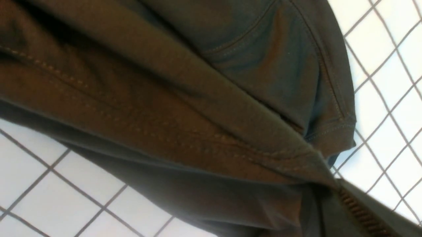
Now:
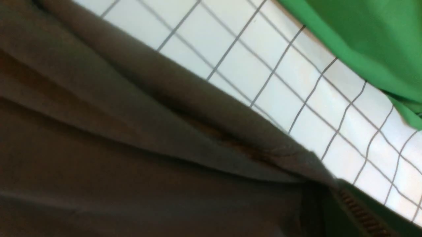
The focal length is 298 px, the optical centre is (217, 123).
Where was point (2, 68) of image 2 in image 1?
out of view
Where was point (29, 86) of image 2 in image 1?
out of view
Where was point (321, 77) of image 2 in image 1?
out of view
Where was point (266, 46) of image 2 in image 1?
out of view
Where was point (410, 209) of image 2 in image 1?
out of view
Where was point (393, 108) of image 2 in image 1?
out of view
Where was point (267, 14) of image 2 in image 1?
out of view
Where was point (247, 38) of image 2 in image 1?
out of view
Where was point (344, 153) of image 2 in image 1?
out of view
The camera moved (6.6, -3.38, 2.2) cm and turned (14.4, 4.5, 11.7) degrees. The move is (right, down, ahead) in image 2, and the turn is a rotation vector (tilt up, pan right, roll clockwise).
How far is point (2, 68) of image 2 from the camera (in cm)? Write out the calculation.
Match in image 1: out of view, so can't triangulate
Estimated depth ≈ 19.5 cm
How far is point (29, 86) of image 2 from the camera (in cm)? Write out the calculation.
Match in image 1: out of view, so can't triangulate
Estimated depth ≈ 19.7 cm
